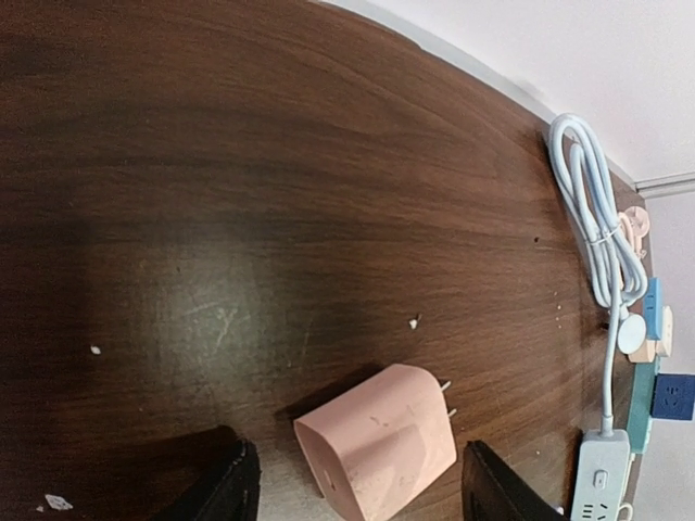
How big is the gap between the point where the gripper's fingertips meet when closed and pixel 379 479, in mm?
9

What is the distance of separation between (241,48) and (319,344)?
10.6 centimetres

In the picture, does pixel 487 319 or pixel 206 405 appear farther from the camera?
pixel 487 319

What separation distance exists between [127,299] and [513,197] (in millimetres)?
196

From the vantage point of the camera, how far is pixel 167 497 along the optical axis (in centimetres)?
8.3

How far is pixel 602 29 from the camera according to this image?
0.161 metres

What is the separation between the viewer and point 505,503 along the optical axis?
6.1 centimetres

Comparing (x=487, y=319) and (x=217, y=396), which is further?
(x=487, y=319)

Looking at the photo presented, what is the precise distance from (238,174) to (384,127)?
6.7cm

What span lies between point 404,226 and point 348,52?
7.7cm

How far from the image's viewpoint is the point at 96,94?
0.079 metres

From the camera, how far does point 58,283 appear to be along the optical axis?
7.3cm

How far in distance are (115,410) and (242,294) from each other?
5.1 centimetres

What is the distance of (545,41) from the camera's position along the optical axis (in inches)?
7.29

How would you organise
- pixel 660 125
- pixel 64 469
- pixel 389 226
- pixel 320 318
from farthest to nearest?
pixel 660 125 > pixel 389 226 > pixel 320 318 > pixel 64 469

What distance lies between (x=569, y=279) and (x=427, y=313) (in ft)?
0.526

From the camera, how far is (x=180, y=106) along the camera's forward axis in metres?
0.095

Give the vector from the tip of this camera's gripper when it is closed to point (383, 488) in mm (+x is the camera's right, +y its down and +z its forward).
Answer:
(7, 12, 2)

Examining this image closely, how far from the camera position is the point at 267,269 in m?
0.109

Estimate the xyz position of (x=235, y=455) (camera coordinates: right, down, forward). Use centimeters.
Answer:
(-3.1, 4.6, 8.0)

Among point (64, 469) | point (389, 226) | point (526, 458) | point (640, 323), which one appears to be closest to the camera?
point (64, 469)

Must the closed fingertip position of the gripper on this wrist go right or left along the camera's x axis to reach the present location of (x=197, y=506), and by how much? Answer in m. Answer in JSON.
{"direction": "left", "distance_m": 0.033}

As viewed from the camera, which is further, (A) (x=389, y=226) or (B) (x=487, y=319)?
(B) (x=487, y=319)

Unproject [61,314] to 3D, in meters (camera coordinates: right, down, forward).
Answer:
(-0.076, 0.011, 0.073)

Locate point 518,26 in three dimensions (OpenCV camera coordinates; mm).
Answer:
(98, -149, 173)

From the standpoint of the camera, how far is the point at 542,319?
210mm

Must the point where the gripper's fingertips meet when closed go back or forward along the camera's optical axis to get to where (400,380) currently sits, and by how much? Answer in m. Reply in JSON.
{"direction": "forward", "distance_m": 0.019}
